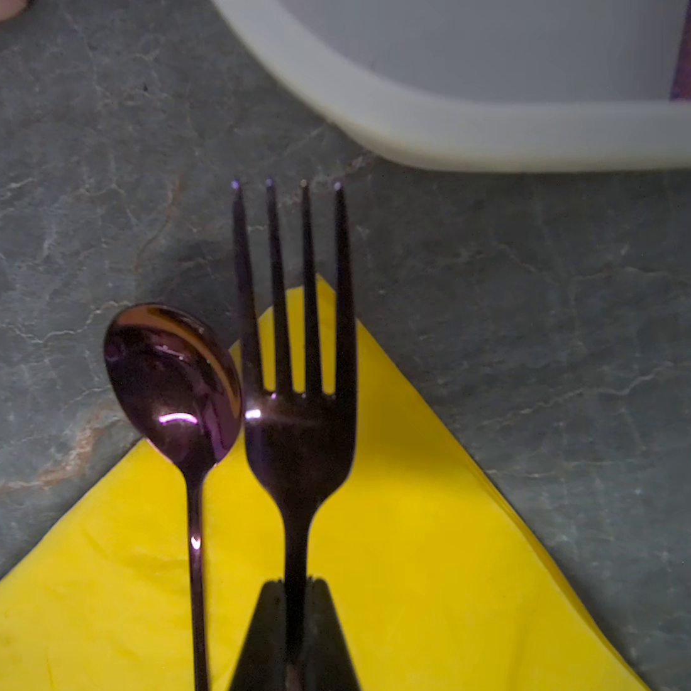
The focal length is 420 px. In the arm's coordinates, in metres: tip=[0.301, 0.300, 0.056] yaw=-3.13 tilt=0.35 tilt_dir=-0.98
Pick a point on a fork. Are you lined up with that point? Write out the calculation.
Fork: at (297, 444)
Going straight down, the gripper lands at: (311, 509)
Offset right in the image: about 0.002 m
Offset up in the image: about 0.036 m
Image right, in the arm's axes = (cos(yaw), sin(yaw)) = (cos(-3.13), sin(-3.13)) = (-1.000, -0.012)
Image up, in the arm's axes = (-sin(yaw), cos(yaw)) = (0.012, -1.000)
Move = offset right * image right + offset up * image up = 0.002 * (-1.000, -0.012) + 0.036 * (0.012, -1.000) = (-0.002, -0.036) m
Target = tip + move = (0.301, 0.300) + (-0.002, -0.036) = (0.299, 0.264) m
Distance to move = sqrt((-0.002)^2 + (-0.036)^2) = 0.036 m
Lined up (within 0.02 m)? 0.036 >= 0.02, so no
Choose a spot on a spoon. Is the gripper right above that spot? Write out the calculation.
Spoon: at (175, 385)
Going straight down, the gripper lands at: (311, 509)
Offset right in the image: about -0.034 m
Offset up in the image: about 0.040 m
Image right, in the arm's axes = (cos(yaw), sin(yaw)) = (cos(-3.13), sin(-3.13)) = (-1.000, -0.012)
Image up, in the arm's axes = (-sin(yaw), cos(yaw)) = (0.012, -1.000)
Move = offset right * image right + offset up * image up = -0.034 * (-1.000, -0.012) + 0.040 * (0.012, -1.000) = (0.034, -0.040) m
Target = tip + move = (0.301, 0.300) + (0.034, -0.040) = (0.335, 0.260) m
Distance to move = sqrt(0.034^2 + (-0.040)^2) = 0.052 m
Lined up (within 0.02 m)? 0.052 >= 0.02, so no
